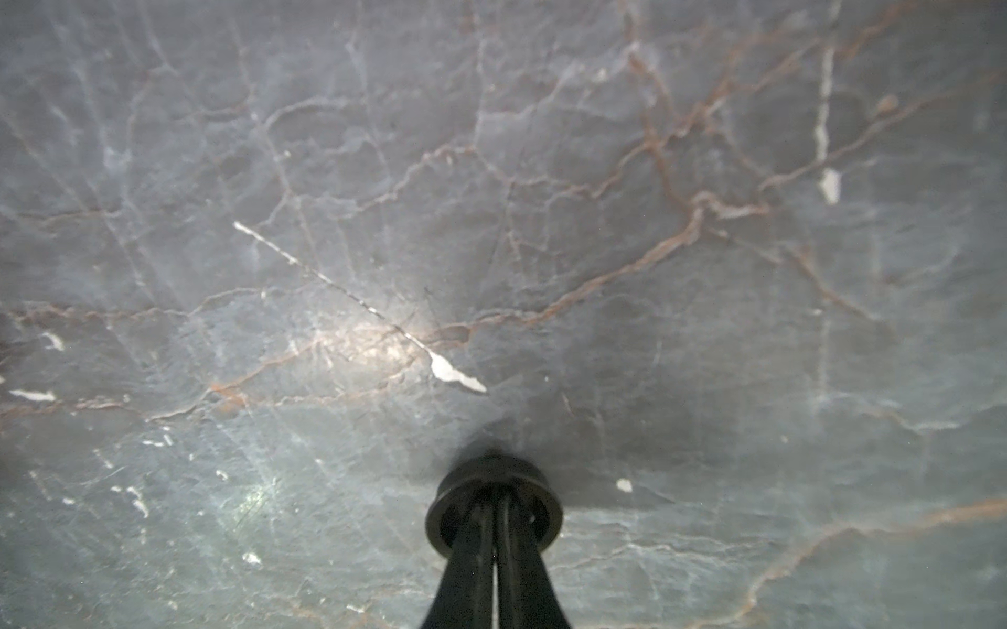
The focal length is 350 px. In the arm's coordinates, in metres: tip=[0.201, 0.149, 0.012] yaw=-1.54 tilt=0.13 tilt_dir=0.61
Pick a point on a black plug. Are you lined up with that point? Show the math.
Black plug: at (493, 483)
Spot straight below the gripper: (512, 494)
Offset right in the image ≈ -0.005 m
Offset up in the image ≈ 0.011 m
Image right, in the arm's axes = (cos(yaw), sin(yaw)) = (cos(-1.54), sin(-1.54)) = (0.031, -1.000)
Image up, in the arm's axes = (-sin(yaw), cos(yaw)) = (1.000, 0.031)
Move = offset right × image right + offset up × image up = -0.005 × (0.031, -1.000) + 0.011 × (1.000, 0.031) = (0.011, 0.005) m
Goal = tip + move = (0.201, 0.149) + (0.011, 0.005) = (0.212, 0.154) m
Length of the move = √(0.011² + 0.005²) = 0.012 m
Lined up (within 0.02 m)? 0.012 < 0.02, so yes
